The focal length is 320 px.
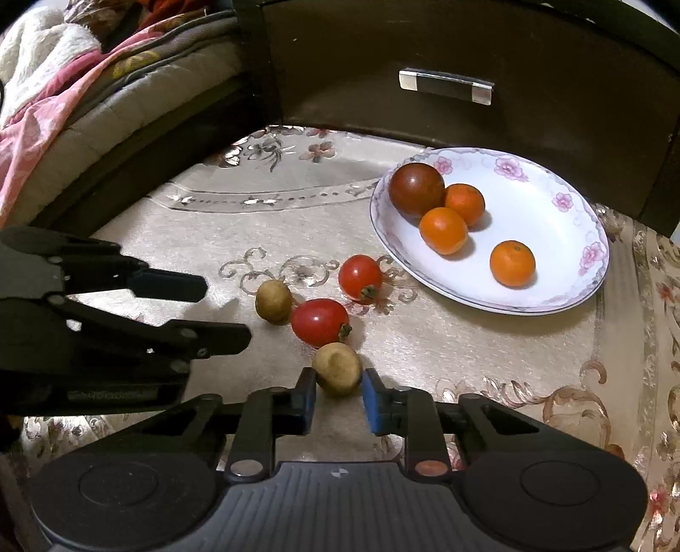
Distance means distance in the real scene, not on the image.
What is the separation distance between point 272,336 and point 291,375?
31mm

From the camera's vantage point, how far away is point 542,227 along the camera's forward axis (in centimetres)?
21.2

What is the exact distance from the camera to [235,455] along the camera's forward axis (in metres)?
0.060

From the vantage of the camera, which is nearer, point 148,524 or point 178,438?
point 148,524

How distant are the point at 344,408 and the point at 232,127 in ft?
1.320

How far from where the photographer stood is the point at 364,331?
0.194 m

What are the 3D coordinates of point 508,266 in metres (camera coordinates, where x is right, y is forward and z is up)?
(0.103, 0.176, 0.021)

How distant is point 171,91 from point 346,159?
237 mm

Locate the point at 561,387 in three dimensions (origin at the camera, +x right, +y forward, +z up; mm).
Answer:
(129, 148, -52)

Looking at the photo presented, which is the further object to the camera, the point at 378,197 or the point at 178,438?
the point at 378,197

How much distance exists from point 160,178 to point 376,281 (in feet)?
1.004

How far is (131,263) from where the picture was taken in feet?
0.483

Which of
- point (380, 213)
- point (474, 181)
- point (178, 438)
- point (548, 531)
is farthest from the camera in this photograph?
point (474, 181)

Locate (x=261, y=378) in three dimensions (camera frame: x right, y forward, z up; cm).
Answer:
(-4.8, 18.2, -4.7)

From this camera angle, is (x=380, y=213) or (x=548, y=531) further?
(x=380, y=213)

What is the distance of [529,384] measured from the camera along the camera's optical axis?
0.505 feet

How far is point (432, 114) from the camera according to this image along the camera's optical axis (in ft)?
0.885

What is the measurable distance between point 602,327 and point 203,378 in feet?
0.889

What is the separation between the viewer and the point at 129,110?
0.797ft

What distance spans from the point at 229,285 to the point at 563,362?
0.238 m

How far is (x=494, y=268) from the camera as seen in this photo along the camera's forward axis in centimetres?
18.6

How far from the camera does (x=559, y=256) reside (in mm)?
192

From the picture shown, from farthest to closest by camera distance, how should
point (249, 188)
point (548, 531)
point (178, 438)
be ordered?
point (249, 188) > point (178, 438) > point (548, 531)
